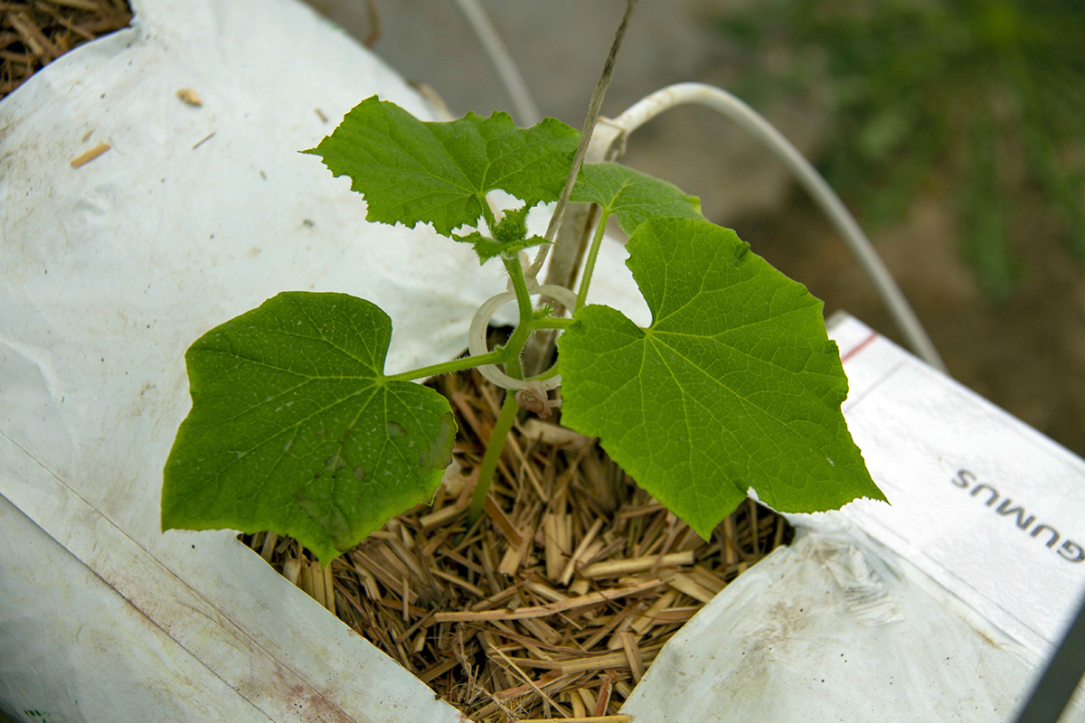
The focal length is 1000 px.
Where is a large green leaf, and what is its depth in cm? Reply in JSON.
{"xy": [715, 380], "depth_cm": 26.5}
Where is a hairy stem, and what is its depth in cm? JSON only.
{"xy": [495, 445], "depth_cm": 30.8}
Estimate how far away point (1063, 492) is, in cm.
35.4
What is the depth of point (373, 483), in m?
0.254
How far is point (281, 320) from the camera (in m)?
0.264
